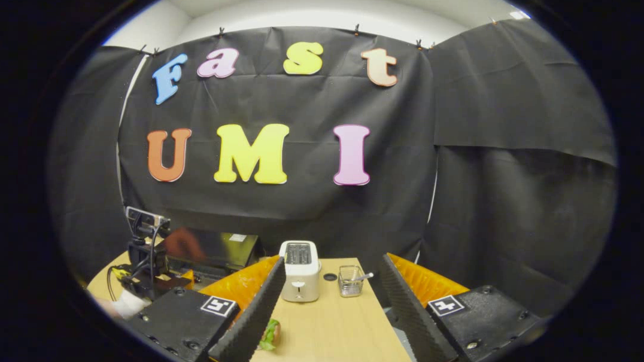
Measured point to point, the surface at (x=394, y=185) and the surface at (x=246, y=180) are 69.5 centimeters apart.
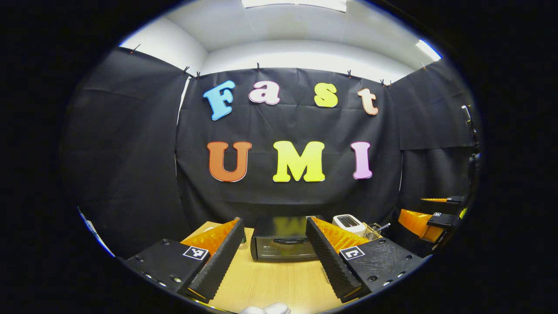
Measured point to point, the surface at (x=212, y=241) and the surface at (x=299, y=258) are 54.4 centimeters apart.
